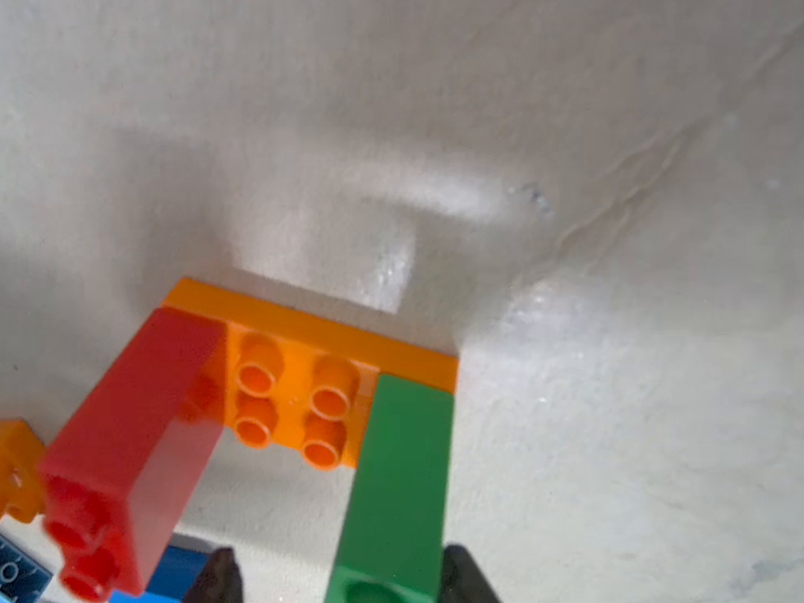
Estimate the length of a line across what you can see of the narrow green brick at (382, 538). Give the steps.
Actual size ≈ 1.6 cm
Edges: (342, 529), (441, 553)
Size in the image = √((441 - 342)² + (553 - 529)²) = 102 px
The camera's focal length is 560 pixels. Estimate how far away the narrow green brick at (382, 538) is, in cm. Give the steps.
Depth = focal length · actual size / size in the image = 560 · 1.6 / 102 = 8.8 cm
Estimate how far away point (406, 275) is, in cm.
11.1
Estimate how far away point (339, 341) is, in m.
0.117
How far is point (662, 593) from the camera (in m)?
0.141
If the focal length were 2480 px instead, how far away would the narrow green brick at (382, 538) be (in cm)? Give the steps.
Depth = focal length · actual size / size in the image = 2480 · 1.6 / 102 = 38.9 cm
